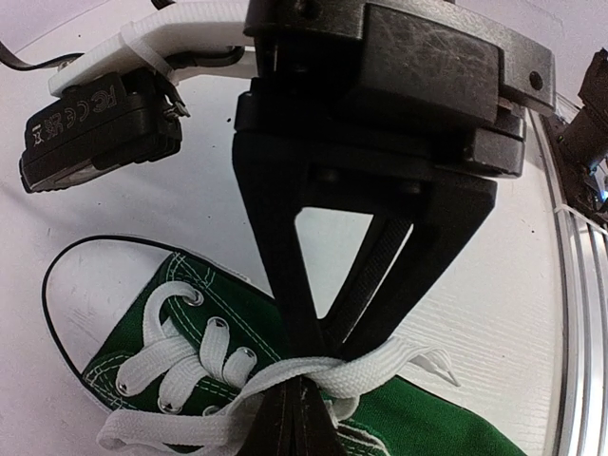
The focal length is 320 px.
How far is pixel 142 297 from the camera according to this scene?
0.12 m

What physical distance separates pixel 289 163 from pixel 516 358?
209mm

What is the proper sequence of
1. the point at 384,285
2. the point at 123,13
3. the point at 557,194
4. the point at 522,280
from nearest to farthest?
the point at 384,285 → the point at 522,280 → the point at 557,194 → the point at 123,13

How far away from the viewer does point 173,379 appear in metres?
0.10

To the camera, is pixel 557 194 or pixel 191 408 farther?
pixel 557 194

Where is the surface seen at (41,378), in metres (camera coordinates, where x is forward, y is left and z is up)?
(0.123, 0.138, -0.085)

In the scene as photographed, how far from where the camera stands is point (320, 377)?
3.11 inches

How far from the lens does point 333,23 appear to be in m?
0.05

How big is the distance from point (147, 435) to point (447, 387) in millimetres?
158

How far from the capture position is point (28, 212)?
176mm

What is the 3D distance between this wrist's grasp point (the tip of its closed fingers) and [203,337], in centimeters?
4.0

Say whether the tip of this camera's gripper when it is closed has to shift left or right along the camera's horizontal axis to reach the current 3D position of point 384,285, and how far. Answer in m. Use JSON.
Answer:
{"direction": "right", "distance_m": 0.026}

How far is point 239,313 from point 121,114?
0.09 meters

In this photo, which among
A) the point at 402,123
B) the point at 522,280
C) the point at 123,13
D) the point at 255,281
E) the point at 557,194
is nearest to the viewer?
the point at 402,123

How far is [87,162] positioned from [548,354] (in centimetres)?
28.5

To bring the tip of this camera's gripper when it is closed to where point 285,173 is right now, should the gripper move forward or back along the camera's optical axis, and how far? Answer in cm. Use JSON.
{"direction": "back", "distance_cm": 2.2}

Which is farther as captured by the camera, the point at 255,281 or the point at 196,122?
the point at 196,122

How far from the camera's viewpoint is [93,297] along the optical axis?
0.12 metres

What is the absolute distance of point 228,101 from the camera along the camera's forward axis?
0.27 metres

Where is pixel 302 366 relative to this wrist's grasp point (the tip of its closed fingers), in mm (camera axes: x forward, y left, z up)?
(-11, -2, 12)

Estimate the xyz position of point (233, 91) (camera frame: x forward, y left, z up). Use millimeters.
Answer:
(274, 57, 118)

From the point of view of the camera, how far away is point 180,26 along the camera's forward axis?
6.4 centimetres

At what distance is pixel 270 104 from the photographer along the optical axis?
6.7cm

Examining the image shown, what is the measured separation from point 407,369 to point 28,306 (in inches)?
8.86

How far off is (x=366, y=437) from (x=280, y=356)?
0.158ft

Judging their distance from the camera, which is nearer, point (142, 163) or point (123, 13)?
point (142, 163)

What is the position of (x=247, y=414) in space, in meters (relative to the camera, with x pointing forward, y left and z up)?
(0.084, 0.014, -0.057)
